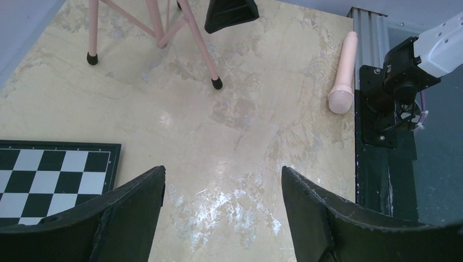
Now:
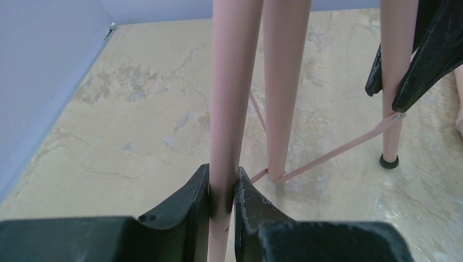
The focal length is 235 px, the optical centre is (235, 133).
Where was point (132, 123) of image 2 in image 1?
[113, 57]
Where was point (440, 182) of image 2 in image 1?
[311, 127]
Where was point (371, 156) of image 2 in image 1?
[279, 107]
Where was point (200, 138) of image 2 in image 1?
[169, 78]
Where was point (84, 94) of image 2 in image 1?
[63, 21]
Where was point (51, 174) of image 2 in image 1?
[38, 85]
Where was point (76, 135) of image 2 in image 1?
[60, 57]
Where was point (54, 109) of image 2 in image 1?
[32, 29]
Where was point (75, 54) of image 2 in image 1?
out of view
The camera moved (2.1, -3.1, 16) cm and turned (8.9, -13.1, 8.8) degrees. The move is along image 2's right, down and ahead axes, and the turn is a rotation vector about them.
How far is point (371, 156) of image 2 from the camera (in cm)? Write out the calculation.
Match in image 1: (279, 107)
Lens distortion: small
Corrected for the turn = (279, 107) rotated by (-8.9, 13.1, -8.8) degrees = (335, 132)
Disparity in x = 335 - 371 = -36 px
Pixels from centre = 335 - 235 = 100 px
Depth = (focal length * move right - pixels from centre * move ahead) / disparity = (235 * 2.1 - 100 * 16) / (-36) = (493.5 - 1600) / (-36) = -1106.5 / (-36) = 30.7 cm
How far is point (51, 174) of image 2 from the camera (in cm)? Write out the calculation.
Match in image 1: (38, 85)
Lens distortion: small
Corrected for the turn = (38, 85) rotated by (-8.9, 13.1, -8.8) degrees = (116, 148)
Disparity in x = 116 - 51 = 65 px
Pixels from centre = 116 - 235 = -119 px
Depth = (focal length * move right - pixels from centre * move ahead) / disparity = (235 * 2.1 - (-119) * 16) / 65 = (493.5 - (-1904)) / 65 = 2397.5 / 65 = 36.9 cm
